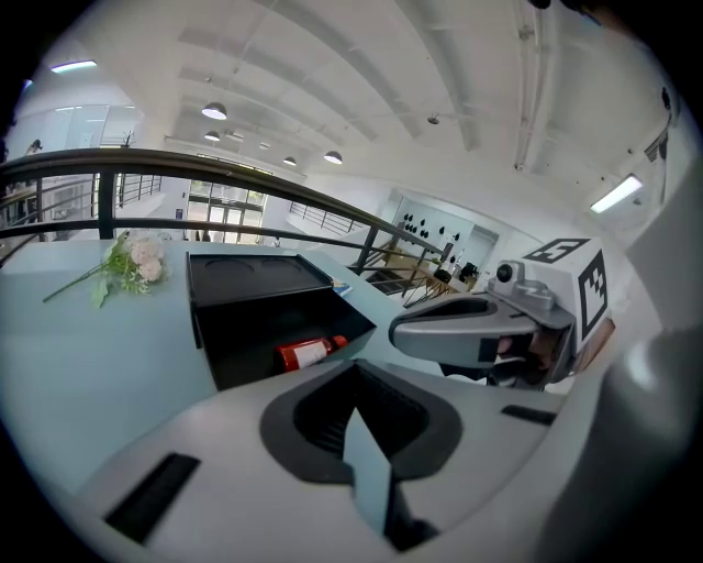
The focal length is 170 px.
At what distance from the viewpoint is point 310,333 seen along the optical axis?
11.34 inches

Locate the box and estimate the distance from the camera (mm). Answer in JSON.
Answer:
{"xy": [265, 313], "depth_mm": 233}

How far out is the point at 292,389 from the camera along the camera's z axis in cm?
6.1

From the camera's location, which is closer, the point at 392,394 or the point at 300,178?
the point at 392,394

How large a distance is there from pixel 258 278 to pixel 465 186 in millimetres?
4556

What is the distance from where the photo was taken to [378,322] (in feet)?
1.326

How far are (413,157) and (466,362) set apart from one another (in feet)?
16.869

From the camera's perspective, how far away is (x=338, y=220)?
17.934ft

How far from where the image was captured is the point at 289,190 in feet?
2.044

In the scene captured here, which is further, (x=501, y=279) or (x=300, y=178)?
(x=300, y=178)

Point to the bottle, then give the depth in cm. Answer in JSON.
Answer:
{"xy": [310, 353], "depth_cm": 18.9}

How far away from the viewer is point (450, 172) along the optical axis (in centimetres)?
322.7

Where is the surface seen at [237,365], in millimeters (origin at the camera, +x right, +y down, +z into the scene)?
(-151, 114, 179)

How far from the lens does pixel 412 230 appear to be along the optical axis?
5.656 m

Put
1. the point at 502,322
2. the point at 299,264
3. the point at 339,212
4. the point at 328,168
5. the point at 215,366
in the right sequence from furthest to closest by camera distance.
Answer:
the point at 328,168
the point at 339,212
the point at 299,264
the point at 215,366
the point at 502,322

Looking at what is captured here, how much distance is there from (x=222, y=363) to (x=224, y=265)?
0.522ft

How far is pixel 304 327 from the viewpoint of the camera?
0.968 feet

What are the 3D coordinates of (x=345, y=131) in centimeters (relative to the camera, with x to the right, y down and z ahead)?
(-18.7, -428.4, 380.4)

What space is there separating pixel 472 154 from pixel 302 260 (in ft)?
15.728
